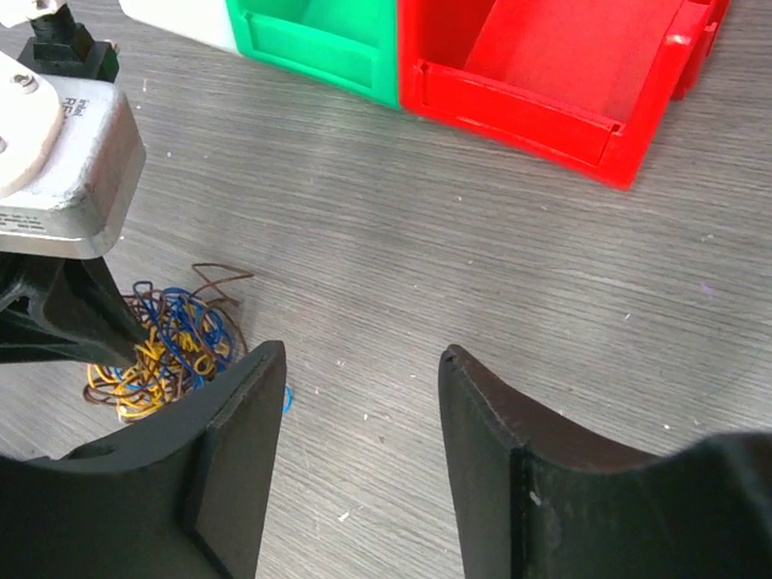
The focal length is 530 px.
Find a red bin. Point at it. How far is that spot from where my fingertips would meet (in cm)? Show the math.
Where the fingertips would meet: at (358, 355), depth ≈ 14.9 cm
Red bin: at (546, 69), depth ≈ 27.1 cm
Forward = object depth - fingertip depth = 27.1 - 14.9 = 12.2 cm
Right of the fingertips ≈ 9.4 cm
Down from the fingertips ≈ -13.2 cm
Total distance = sqrt(forward^2 + right^2 + down^2) = sqrt(12.2^2 + 9.4^2 + (-13.2)^2) = 20.3 cm
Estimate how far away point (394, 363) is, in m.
0.294
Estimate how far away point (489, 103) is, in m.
0.242
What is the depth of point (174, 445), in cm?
7.6
